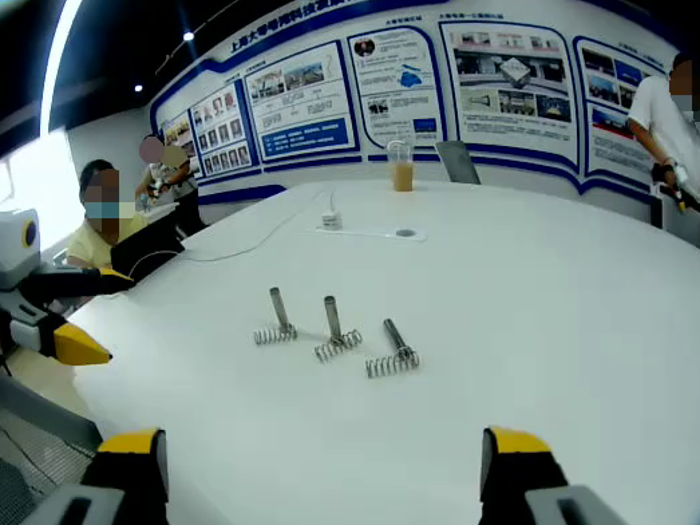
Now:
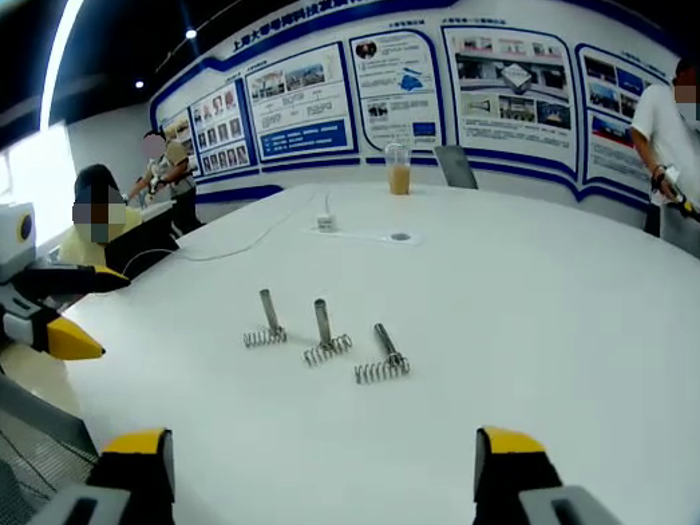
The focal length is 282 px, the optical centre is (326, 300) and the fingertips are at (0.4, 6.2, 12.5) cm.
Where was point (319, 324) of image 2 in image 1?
[329, 321]
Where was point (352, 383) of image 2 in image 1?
[362, 378]
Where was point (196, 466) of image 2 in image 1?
[197, 465]
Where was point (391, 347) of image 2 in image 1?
[401, 341]
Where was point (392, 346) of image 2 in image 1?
[402, 340]
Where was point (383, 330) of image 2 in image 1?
[393, 325]
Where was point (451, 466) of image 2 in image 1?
[456, 464]
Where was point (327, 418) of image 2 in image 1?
[338, 412]
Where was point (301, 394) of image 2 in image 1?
[309, 391]
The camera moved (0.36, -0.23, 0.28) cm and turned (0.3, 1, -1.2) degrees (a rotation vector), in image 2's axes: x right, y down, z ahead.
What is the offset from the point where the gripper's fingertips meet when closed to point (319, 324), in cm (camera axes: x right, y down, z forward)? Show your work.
Same point in image 1: (329, 321)
Lens distortion: small
With the camera's turn undone = (329, 321) rotated by (-0.3, -1, 1.2) degrees = (324, 322)
Shift in x = 324 - 319 = 5 px, too small to triangulate
Depth ~ 29.1 cm
Right of the camera = (x - centre x) * depth / focal length = (319 - 326) * 29.1 / 282 = -0.7 cm
Down from the camera = (y - centre y) * depth / focal length = (324 - 300) * 29.1 / 282 = 2.5 cm
From the fingertips = (right, down, depth) - fingertips = (-0.7, 2.5, 29.1) - (0.4, 6.2, 12.5) = (-1.1, -3.7, 16.6) cm
Would closing now pinch that exact spot? no
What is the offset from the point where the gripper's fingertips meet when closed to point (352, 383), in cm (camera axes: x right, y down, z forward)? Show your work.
Same point in image 1: (362, 378)
Lens distortion: small
With the camera's turn undone = (362, 378) rotated by (-0.3, -1, 1.2) degrees = (355, 380)
Shift in x = 355 - 352 = 3 px, too small to triangulate
Depth ~ 25.9 cm
Right of the camera ~ 2.5 cm
Down from the camera ~ 7.9 cm
From the fingertips = (right, down, depth) - fingertips = (2.5, 7.9, 25.9) - (0.4, 6.2, 12.5) = (2.1, 1.7, 13.4) cm
Would closing now pinch that exact spot? no
